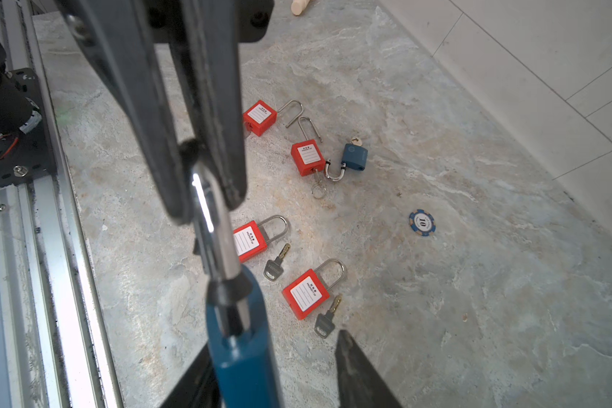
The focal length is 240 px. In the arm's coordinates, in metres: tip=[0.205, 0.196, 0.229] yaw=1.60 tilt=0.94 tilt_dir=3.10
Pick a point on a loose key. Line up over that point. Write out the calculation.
Loose key: at (275, 265)
Spot straight below the gripper: (252, 343)
Offset right in the picture ≈ 0.028 m
Offset up in the picture ≈ 0.085 m
Picture right, in the arm's axes = (cos(yaw), sin(yaw)) = (cos(1.60), sin(1.60)) = (-0.029, 1.000)
Picture up, in the arm's axes = (-sin(yaw), cos(yaw)) = (-1.000, -0.029)
Move = offset right × picture right + offset up × picture up = 0.028 × (-0.029, 1.000) + 0.085 × (-1.000, -0.029) = (-0.086, 0.026) m
New position = tip + move = (0.205, 0.196) + (-0.086, 0.026) = (0.119, 0.222) m
Length of the move = √((-0.086)² + 0.026²) = 0.090 m
Lined up before moving (within 0.02 m)? 0.090 ≥ 0.02, so no
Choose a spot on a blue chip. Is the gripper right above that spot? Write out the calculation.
Blue chip: at (422, 222)
Spot straight below the gripper: (252, 343)
Offset right in the picture ≈ 0.250 m
Offset up in the picture ≈ 0.150 m
Picture right, in the arm's axes = (cos(yaw), sin(yaw)) = (cos(1.60), sin(1.60)) = (-0.029, 1.000)
Picture up, in the arm's axes = (-sin(yaw), cos(yaw)) = (-1.000, -0.029)
Move = offset right × picture right + offset up × picture up = 0.250 × (-0.029, 1.000) + 0.150 × (-1.000, -0.029) = (-0.157, 0.246) m
New position = tip + move = (0.205, 0.196) + (-0.157, 0.246) = (0.048, 0.442) m
Length of the move = √((-0.157)² + 0.246²) = 0.292 m
Lined up (within 0.02 m)? 0.292 ≥ 0.02, so no
